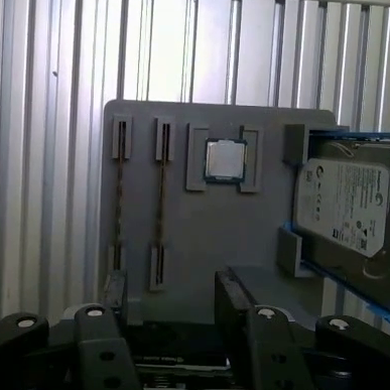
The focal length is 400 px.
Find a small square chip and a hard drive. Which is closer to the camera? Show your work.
Small square chip: pixel (226, 160), depth ≈ 33.8 cm
Hard drive: pixel (363, 215), depth ≈ 25.7 cm
Compare the depths: 25.7 < 33.8
Closer to the camera: hard drive
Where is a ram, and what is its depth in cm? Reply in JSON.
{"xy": [159, 206], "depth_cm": 34.6}
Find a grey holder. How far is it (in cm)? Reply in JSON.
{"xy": [254, 224], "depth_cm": 35.4}
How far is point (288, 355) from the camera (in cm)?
8.7
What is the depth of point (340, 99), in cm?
35.9
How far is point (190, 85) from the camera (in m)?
0.351
